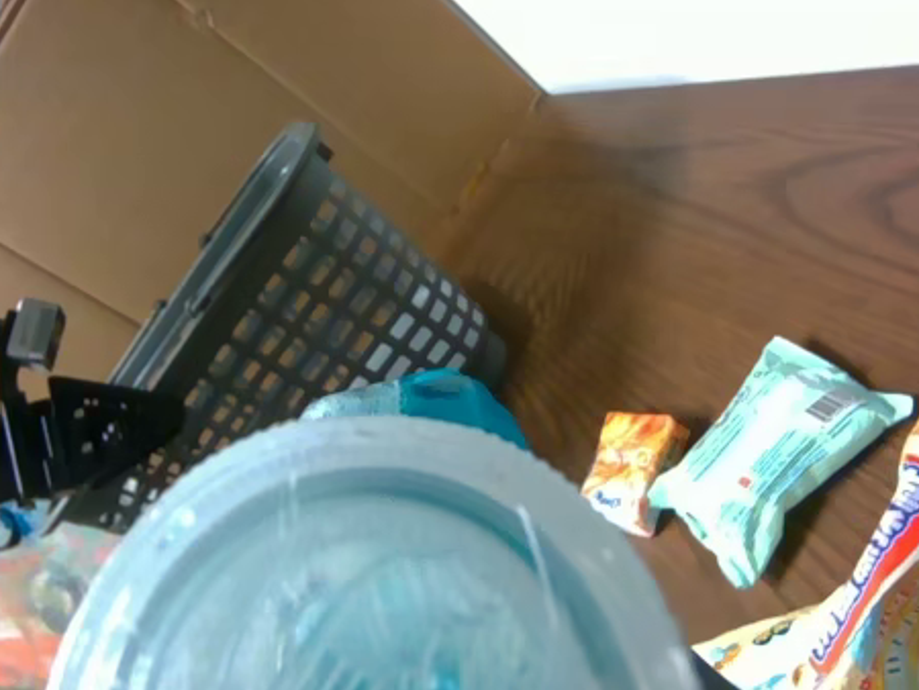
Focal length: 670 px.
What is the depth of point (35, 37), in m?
0.80
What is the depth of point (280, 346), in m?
0.55
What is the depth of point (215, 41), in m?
0.83
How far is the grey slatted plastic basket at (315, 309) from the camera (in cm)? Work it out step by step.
Real size ≈ 35.3 cm
Edge pixels: (93, 525), (408, 241)
Size in the image = sqrt((408 - 93)^2 + (525 - 241)^2) = 424 px
Distance from the camera = focal length * real size / size in the image = 670 * 35.3 / 424 = 55.8 cm
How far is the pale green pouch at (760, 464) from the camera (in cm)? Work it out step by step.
Real size ≈ 11.6 cm
Edge pixels: (695, 535), (844, 373)
Size in the image = sqrt((844 - 695)^2 + (535 - 373)^2) = 220 px
Distance from the camera = focal length * real size / size in the image = 670 * 11.6 / 220 = 35.3 cm
